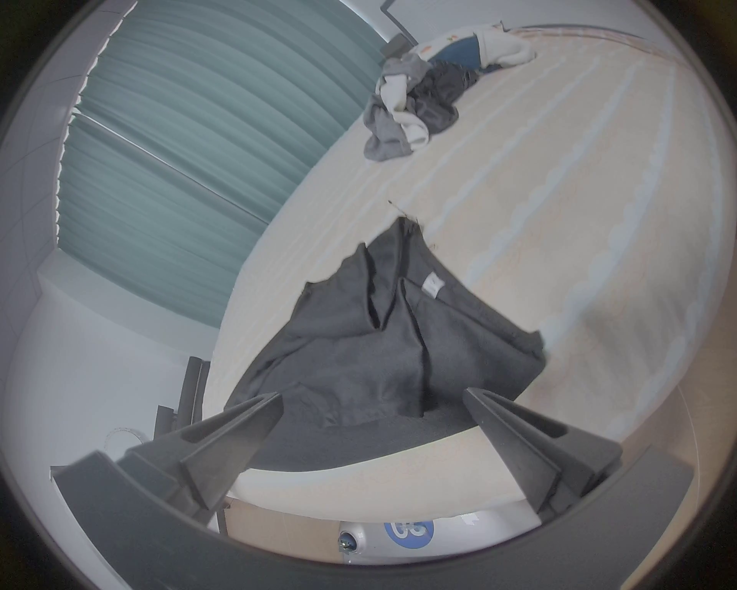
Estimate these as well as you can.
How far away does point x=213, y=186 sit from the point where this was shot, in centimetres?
120.6
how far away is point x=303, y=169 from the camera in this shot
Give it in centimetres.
134.4
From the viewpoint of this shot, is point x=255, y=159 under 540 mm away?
no
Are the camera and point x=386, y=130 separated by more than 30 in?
no
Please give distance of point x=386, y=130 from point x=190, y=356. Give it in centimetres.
265.9
